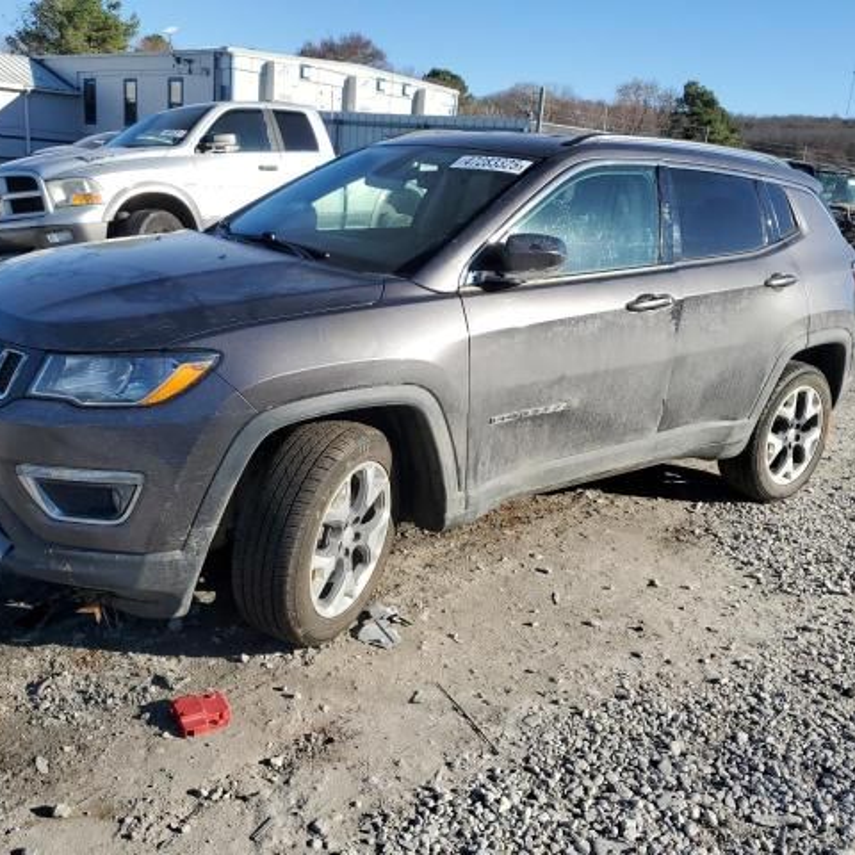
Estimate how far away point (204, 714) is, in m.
2.988
